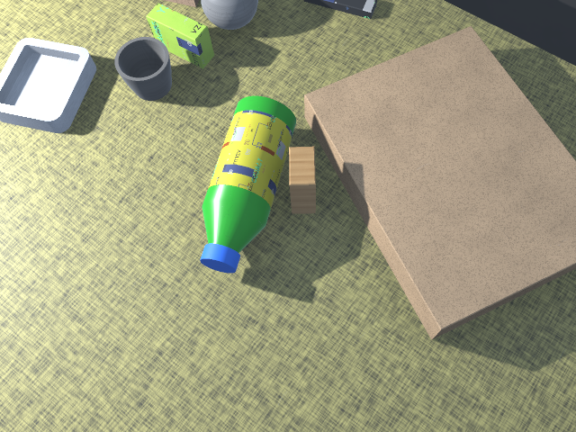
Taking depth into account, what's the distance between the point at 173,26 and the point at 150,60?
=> 4.3 cm
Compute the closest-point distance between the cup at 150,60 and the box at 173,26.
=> 1.6 cm
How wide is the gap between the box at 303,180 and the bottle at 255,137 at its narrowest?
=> 0.6 cm
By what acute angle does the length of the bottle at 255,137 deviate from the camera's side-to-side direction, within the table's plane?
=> 75°
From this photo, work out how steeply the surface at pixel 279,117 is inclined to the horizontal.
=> 38°
